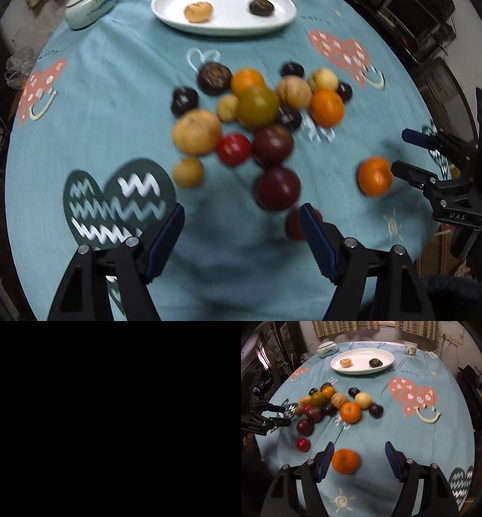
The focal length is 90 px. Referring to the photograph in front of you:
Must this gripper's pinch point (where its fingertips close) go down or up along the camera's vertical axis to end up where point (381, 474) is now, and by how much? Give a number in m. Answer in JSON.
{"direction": "down", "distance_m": 0.061}

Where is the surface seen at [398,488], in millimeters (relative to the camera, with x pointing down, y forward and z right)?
(123, 121, 69)

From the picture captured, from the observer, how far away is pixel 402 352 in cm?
36.9

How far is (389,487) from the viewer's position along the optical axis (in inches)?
4.94

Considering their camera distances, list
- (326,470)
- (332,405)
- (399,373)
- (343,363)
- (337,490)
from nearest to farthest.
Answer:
(326,470) → (337,490) → (332,405) → (399,373) → (343,363)

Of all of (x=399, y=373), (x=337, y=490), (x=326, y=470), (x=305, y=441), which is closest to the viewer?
(x=326, y=470)

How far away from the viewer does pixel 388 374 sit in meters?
0.27

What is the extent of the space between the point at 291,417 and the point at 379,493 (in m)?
0.31

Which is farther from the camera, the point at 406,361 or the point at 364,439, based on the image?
the point at 406,361

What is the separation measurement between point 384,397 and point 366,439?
11.8 cm

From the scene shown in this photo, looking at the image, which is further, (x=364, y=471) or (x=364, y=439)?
(x=364, y=439)

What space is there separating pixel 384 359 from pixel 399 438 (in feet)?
1.07

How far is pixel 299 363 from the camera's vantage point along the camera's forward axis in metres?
1.16

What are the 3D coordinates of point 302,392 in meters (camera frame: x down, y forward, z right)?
(-0.104, 0.293, -0.222)

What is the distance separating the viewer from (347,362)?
29.9 centimetres

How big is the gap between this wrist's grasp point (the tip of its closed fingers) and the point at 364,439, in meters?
0.05

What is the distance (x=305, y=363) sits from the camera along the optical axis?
0.46m

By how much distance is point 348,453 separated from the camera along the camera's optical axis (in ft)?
0.46

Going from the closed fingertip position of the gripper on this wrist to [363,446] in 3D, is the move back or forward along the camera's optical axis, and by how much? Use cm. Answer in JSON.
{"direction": "forward", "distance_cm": 4.4}

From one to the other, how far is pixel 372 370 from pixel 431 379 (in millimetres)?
223

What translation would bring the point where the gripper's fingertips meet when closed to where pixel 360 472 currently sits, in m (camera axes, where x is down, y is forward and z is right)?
(0.059, 0.019, -0.001)

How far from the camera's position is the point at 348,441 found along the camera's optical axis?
0.599 ft

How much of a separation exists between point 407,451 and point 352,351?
0.48m

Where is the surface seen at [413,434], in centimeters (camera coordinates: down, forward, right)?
(3.1, 16.9, 11.2)

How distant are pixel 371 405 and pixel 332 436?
106 mm

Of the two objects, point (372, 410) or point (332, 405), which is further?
point (332, 405)

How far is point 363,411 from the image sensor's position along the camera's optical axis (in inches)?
8.44
